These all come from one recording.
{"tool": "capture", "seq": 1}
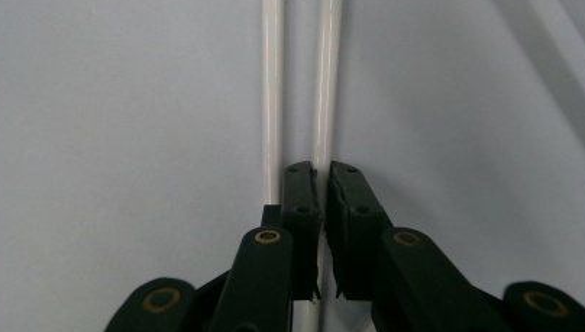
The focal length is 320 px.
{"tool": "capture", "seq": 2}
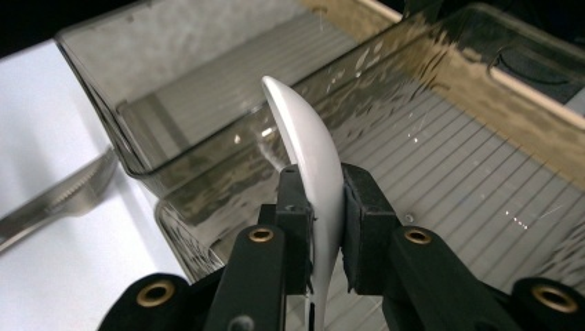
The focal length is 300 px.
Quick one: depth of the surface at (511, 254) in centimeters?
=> 19.7 cm
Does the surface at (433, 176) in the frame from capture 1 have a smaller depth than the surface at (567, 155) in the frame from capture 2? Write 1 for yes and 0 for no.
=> 1
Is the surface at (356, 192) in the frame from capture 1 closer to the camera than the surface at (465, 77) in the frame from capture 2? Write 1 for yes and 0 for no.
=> 1
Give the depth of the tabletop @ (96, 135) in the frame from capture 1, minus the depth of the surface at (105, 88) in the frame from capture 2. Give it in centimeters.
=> -15.8 cm
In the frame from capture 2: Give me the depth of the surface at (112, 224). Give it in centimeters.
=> 22.6 cm
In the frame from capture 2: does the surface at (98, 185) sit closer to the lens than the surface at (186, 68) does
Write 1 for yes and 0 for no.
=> 1
